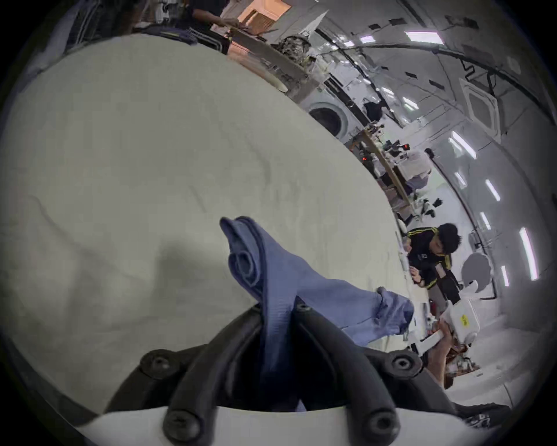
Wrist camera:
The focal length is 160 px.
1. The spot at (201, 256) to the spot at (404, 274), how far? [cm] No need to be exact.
98
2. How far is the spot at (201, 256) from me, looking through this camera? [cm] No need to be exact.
17
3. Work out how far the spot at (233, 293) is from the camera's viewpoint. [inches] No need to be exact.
7
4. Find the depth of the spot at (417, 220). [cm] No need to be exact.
327
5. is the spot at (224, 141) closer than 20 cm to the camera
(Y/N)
N.
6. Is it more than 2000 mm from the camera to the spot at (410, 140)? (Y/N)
Y.
